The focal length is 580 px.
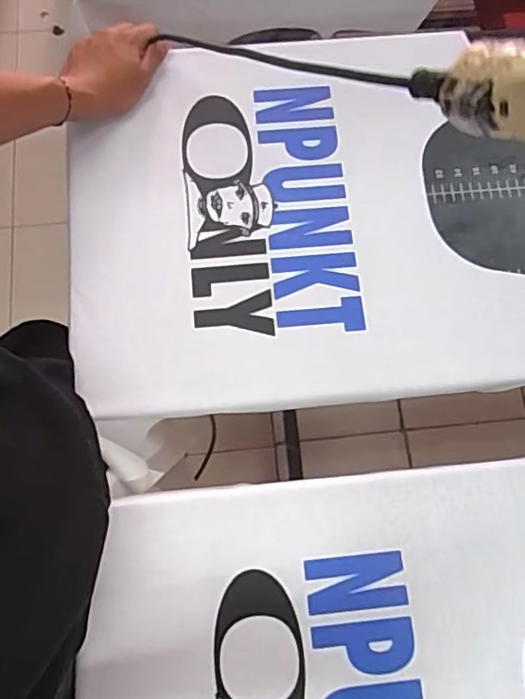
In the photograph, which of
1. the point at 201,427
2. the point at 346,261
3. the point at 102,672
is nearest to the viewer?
the point at 102,672

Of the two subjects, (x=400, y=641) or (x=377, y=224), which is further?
(x=377, y=224)

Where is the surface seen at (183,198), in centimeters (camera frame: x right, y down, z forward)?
(-8.2, -16.0, 59.3)

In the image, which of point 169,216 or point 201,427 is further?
point 201,427

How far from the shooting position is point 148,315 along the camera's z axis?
0.557 metres

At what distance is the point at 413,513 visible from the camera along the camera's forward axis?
0.529 m

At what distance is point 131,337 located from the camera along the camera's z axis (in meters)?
0.549

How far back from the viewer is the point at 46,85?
502mm

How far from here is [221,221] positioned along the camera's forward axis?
583 millimetres

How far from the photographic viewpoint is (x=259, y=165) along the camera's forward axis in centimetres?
59.8

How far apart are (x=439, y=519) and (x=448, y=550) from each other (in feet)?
0.085

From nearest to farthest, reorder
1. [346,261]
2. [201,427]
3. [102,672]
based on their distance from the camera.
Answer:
[102,672], [346,261], [201,427]

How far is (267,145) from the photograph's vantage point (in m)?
0.607

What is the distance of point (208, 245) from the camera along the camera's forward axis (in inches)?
22.70

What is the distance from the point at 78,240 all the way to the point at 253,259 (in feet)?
0.594

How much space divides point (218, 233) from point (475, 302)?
265 mm

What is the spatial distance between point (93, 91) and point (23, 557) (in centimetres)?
44.2

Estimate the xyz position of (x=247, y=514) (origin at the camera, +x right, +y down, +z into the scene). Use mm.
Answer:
(-13, 141, 523)

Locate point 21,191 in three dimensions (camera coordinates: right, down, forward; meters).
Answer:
(-0.647, -0.431, 1.515)

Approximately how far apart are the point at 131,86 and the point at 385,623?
562 millimetres

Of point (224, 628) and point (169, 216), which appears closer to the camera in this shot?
point (224, 628)

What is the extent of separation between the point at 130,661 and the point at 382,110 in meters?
0.579

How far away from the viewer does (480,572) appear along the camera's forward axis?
521 millimetres
